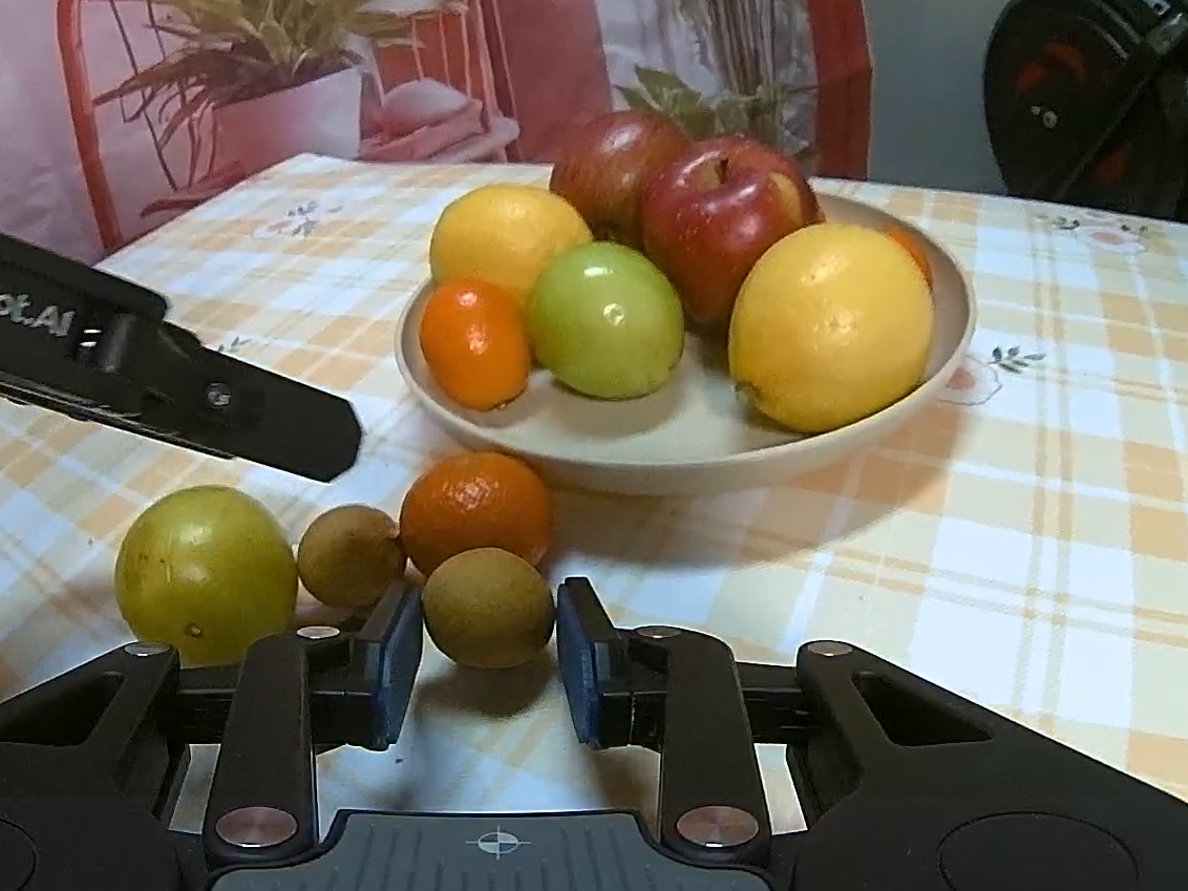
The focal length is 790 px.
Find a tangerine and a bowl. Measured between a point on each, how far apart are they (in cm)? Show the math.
Tangerine: pixel (475, 510), depth: about 18.0 cm
Bowl: pixel (951, 353), depth: about 19.2 cm
Offset across the image: about 13.8 cm
Depth offset = 19.2 - 18.0 = 1.2 cm
Distance = sqrt(offset across the image^2 + depth offset^2) = sqrt(13.8^2 + 1.2^2) = 13.9 cm
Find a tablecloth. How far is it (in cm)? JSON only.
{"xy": [1103, 573], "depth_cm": 14.5}
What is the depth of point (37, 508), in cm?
27.3
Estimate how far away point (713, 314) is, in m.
0.239
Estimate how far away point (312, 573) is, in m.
0.187
